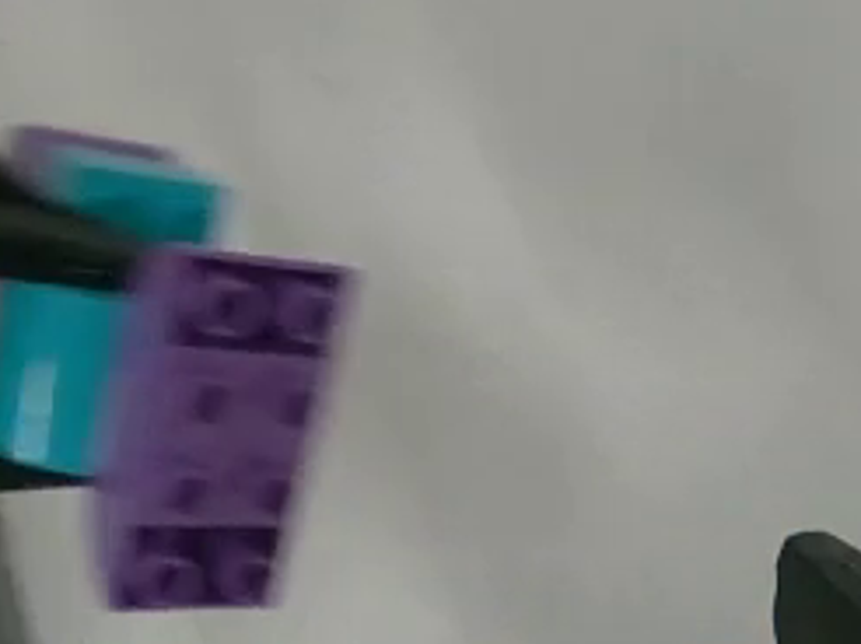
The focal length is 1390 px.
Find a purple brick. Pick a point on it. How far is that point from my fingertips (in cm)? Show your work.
Where the fingertips would meet: at (375, 571), depth ≈ 14.9 cm
Purple brick: at (232, 330), depth ≈ 22.0 cm
Forward = object depth - fingertip depth = 22.0 - 14.9 = 7.1 cm
Right of the fingertips ≈ -2.5 cm
Down from the fingertips ≈ -2.9 cm
Total distance = sqrt(forward^2 + right^2 + down^2) = sqrt(7.1^2 + (-2.5)^2 + (-2.9)^2) = 8.1 cm
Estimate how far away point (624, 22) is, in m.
0.431
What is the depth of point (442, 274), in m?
0.451
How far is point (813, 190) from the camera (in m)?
0.382
